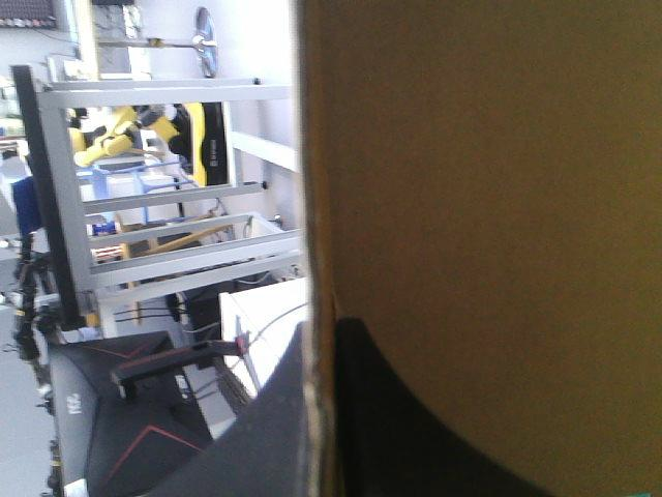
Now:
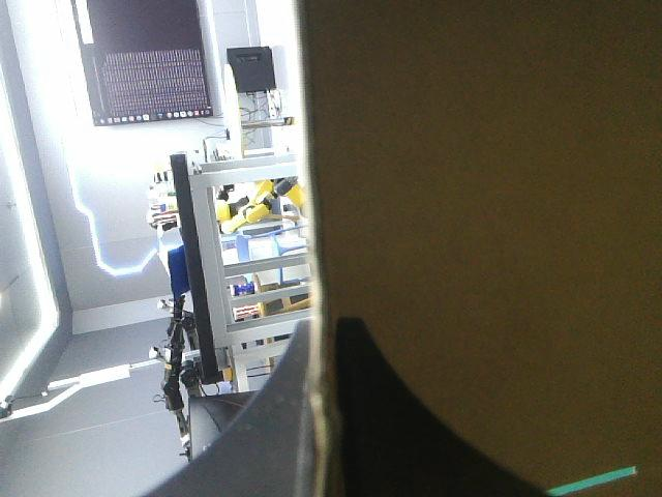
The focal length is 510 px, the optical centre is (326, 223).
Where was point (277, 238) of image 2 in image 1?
[140, 175]
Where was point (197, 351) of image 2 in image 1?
[53, 295]
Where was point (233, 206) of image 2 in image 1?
[88, 136]
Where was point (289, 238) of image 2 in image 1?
[153, 176]
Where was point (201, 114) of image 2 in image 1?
[42, 25]
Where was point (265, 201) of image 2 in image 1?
[127, 132]
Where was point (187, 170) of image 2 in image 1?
[34, 86]
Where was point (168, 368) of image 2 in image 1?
[19, 314]
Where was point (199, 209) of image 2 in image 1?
[50, 135]
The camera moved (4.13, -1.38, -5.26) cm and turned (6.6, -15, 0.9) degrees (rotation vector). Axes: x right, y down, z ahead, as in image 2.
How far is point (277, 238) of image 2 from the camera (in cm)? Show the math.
Match in image 1: (140, 175)
Lens distortion: small
Without the rotation = (140, 175) rotated by (-6.6, 15, -0.9) degrees = (281, 237)
Disparity in x = 281 − 277 = 4 px, too small to triangulate
Depth by eye ≈ 332.1 cm
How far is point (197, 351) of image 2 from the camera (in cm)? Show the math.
Match in image 1: (53, 295)
Lens distortion: small
Without the rotation = (53, 295) rotated by (-6.6, 15, -0.9) degrees = (204, 350)
Disparity in x = 204 − 197 = 7 px, too small to triangulate
Depth by eye ≈ 152.6 cm
